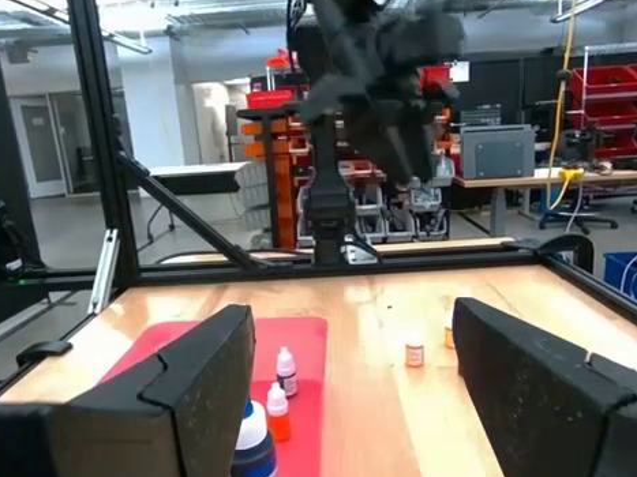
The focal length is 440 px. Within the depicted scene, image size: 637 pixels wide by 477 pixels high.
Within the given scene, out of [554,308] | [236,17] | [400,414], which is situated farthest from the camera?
[236,17]

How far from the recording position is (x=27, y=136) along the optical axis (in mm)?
4229

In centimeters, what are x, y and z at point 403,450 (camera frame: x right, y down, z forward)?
(6.6, 16.7, 34.6)

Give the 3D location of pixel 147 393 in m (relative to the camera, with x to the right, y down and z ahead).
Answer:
(-0.023, 0.021, 0.060)

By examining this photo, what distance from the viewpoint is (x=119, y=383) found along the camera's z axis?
2.47 inches

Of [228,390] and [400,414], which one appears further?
[400,414]

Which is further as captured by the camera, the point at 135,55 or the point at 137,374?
the point at 135,55

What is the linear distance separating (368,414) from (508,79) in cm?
418.3

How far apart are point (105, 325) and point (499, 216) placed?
2378mm

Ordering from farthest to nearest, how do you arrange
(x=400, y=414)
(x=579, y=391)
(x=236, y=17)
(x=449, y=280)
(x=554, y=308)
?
(x=236, y=17)
(x=449, y=280)
(x=554, y=308)
(x=400, y=414)
(x=579, y=391)

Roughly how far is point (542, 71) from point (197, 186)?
3.164 m

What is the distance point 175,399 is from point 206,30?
5.093 m

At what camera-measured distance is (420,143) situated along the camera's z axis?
406mm

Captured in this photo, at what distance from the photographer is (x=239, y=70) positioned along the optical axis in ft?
15.101

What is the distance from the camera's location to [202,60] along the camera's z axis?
4.579m

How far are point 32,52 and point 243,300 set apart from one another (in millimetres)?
4735

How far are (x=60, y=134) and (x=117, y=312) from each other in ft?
14.458

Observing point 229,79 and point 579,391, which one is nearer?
point 579,391

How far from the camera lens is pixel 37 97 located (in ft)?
13.835

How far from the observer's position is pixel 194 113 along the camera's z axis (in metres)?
4.636

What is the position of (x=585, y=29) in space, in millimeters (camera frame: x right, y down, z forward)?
(2559, -2006, 4230)

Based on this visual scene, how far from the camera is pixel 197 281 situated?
2.672 feet

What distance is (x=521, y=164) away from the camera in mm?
2156
